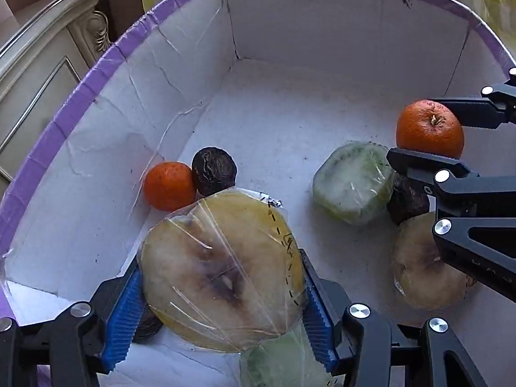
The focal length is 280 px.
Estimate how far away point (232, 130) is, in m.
0.250
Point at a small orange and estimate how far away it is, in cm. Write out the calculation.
Pixel: (169, 189)
Edges: (143, 192), (192, 181)
Apparent size = √((192 − 143)² + (192 − 181)²) = 50 px
Actual size ≈ 3.6 cm
Distance from the camera = focal length × actual size ÷ apparent size = 280 × 3.6 ÷ 50 = 20.2 cm
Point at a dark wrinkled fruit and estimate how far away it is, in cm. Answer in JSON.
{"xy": [214, 168], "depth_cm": 19.9}
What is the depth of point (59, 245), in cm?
13.8
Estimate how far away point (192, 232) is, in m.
0.102
